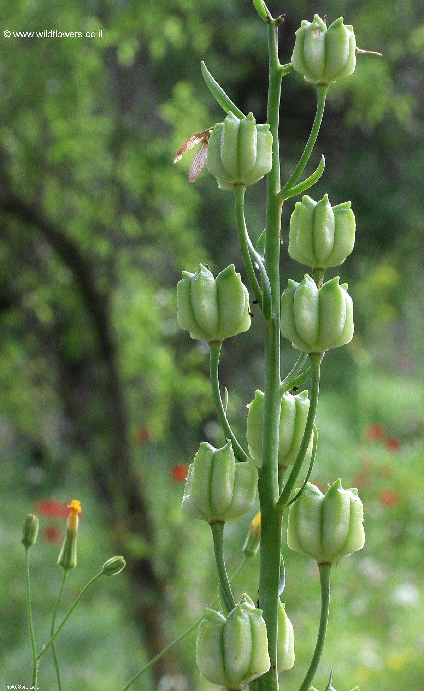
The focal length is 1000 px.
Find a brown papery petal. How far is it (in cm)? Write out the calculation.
Location: (198, 161)
Edge pixels: (190, 182), (208, 137)
Size in the image = √((208 - 190)² + (182 - 137)²) = 48 px
Actual size ≈ 1.5 cm
Depth = focal length · actual size / size in the image = 1000 · 1.5 / 48 = 31.2 cm
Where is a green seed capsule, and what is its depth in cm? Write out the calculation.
Location: (326, 523)
Edge pixels: (289, 547), (360, 501)
Size in the image = √((360 - 289)² + (547 - 501)²) = 85 px
Actual size ≈ 2.2 cm
Depth = focal length · actual size / size in the image = 1000 · 2.2 / 85 = 25.9 cm
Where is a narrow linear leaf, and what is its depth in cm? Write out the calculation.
Location: (220, 93)
Edge pixels: (201, 63), (240, 119)
Size in the image = √((240 - 201)² + (119 - 63)²) = 68 px
Actual size ≈ 1.9 cm
Depth = focal length · actual size / size in the image = 1000 · 1.9 / 68 = 27.9 cm
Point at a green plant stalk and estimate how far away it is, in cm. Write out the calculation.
Location: (307, 431)
Edge pixels: (283, 507), (321, 355)
Size in the image = √((321 - 283)² + (507 - 355)²) = 157 px
Actual size ≈ 4.0 cm
Depth = focal length · actual size / size in the image = 1000 · 4.0 / 157 = 25.5 cm
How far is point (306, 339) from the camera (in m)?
0.258
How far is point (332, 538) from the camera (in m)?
0.254
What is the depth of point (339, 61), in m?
0.270
